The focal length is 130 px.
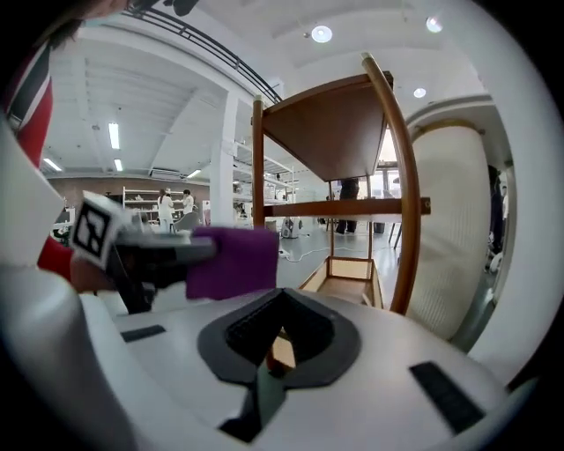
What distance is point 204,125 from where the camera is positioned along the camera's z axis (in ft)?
7.640

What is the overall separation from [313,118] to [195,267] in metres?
0.349

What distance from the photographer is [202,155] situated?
3726 millimetres

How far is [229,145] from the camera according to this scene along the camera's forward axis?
1.535 metres

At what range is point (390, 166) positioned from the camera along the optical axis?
13.918ft

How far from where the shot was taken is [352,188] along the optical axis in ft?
7.349

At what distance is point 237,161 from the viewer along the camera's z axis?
2370 mm

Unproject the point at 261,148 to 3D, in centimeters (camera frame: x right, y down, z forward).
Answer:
(-4.1, -14.2, 23.0)

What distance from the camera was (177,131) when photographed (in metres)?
2.293

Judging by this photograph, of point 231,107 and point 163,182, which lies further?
point 163,182

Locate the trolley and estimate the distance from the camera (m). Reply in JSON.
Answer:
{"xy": [335, 131], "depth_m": 0.281}

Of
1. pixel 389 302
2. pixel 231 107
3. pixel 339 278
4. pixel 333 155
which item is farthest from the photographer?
pixel 231 107

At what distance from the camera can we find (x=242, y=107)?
1775 mm

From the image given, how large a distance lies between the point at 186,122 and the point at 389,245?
4.378 m

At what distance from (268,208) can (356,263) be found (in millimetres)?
727

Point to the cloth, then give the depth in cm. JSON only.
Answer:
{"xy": [233, 262], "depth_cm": 17.3}

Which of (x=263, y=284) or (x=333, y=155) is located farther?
(x=333, y=155)

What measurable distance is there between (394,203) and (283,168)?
121.75 inches

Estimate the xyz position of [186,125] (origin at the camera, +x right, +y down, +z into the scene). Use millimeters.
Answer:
(-2160, -2198, 2169)
